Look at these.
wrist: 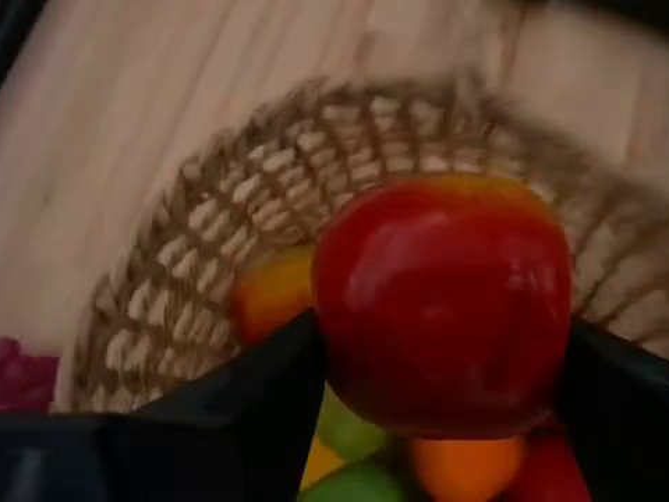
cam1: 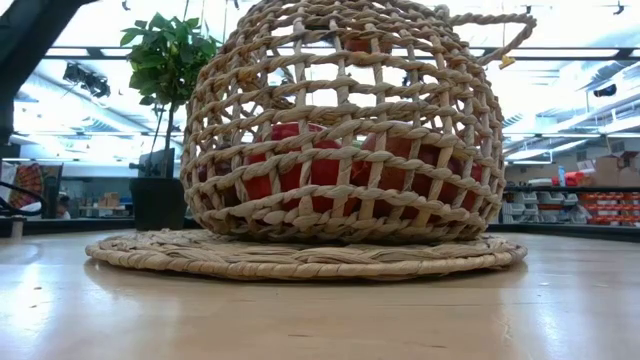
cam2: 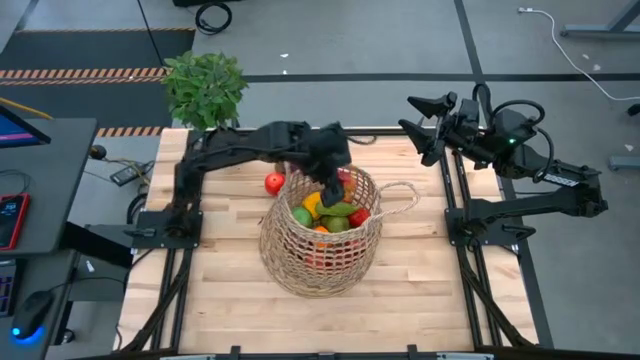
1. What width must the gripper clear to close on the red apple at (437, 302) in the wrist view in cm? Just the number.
5.0
